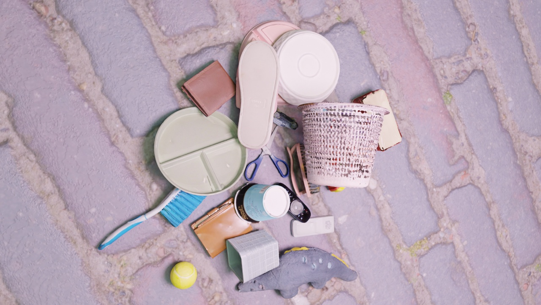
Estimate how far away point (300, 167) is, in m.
1.024
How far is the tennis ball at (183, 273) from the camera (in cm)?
96.1
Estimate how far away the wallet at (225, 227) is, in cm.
100.5
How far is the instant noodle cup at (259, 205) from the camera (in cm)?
97.8
